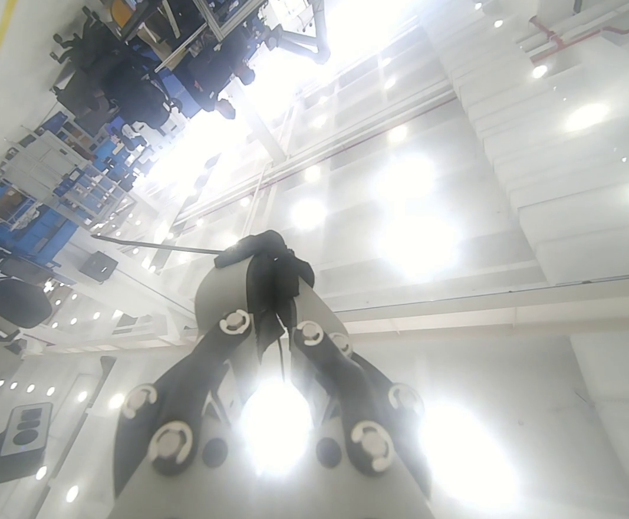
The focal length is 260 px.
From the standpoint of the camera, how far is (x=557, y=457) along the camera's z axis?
5.584 meters

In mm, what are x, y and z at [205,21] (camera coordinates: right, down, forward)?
(-1061, -2271, 2439)

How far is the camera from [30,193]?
3.944m

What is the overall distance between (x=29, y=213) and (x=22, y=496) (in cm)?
995.3

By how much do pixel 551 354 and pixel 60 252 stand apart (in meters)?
10.966

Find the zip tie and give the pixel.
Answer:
(162, 246)

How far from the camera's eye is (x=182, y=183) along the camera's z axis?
11973 millimetres

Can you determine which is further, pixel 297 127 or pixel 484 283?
pixel 297 127

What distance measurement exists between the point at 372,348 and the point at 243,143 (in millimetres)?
11465

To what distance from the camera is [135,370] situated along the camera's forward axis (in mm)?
8792

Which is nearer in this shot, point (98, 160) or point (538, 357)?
point (98, 160)

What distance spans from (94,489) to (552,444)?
1207.4 cm

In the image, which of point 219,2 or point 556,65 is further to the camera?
point 556,65

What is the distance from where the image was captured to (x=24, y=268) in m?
4.522

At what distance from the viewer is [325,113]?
1283.5 centimetres

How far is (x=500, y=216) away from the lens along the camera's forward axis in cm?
802.4

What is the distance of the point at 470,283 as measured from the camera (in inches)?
281.59

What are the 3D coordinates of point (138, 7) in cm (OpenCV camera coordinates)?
(-146.1, -207.8, 202.8)
